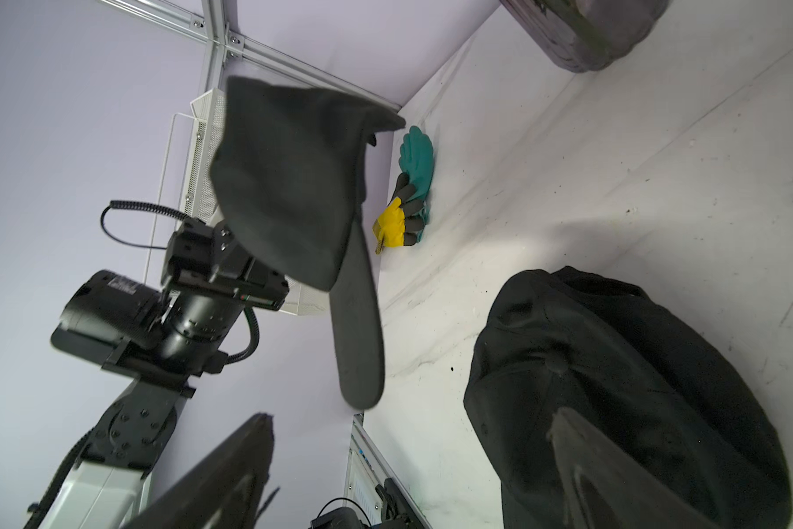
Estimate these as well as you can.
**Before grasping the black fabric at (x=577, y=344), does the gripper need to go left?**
nope

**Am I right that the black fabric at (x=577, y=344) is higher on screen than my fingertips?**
yep

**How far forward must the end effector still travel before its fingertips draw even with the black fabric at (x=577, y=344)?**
9.4 cm

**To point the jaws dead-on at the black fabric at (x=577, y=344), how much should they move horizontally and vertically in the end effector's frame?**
11.2 cm to the right, then 5.0 cm down

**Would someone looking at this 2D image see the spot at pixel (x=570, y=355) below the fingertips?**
nope

